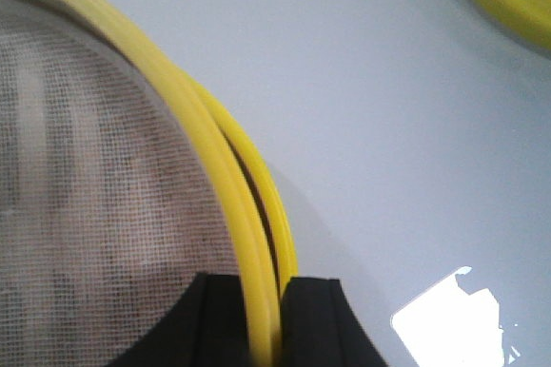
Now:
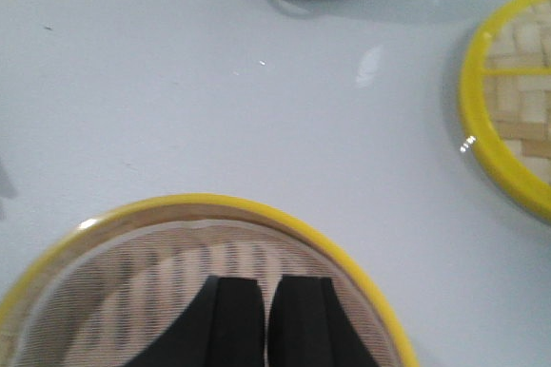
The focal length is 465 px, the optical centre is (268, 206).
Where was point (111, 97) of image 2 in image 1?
out of view
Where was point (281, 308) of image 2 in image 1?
on the gripper
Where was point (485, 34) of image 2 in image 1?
out of view
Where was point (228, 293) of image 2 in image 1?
on the gripper
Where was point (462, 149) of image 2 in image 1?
out of view
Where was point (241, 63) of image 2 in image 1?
out of view
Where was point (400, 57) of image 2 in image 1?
out of view
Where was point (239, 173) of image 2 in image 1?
out of view
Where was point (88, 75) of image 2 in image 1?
out of view
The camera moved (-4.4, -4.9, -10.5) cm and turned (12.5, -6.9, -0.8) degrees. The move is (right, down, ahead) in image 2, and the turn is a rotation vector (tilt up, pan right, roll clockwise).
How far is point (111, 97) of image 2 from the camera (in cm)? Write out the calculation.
In image 1: out of view, so can't triangulate
Depth by eye: about 42.5 cm
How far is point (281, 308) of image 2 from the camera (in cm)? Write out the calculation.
In image 1: it moves with the camera, so can't triangulate
Depth by eye: about 10.5 cm
